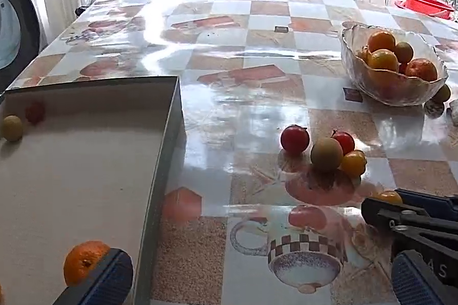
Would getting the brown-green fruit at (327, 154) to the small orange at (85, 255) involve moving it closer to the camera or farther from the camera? closer
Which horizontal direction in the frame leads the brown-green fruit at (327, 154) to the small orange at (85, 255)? left
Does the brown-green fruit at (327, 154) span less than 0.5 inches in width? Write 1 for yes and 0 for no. 0
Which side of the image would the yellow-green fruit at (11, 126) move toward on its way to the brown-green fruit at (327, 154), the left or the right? right
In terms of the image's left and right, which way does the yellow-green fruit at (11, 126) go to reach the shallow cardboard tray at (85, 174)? right
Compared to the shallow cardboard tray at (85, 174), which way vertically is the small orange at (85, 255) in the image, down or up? down
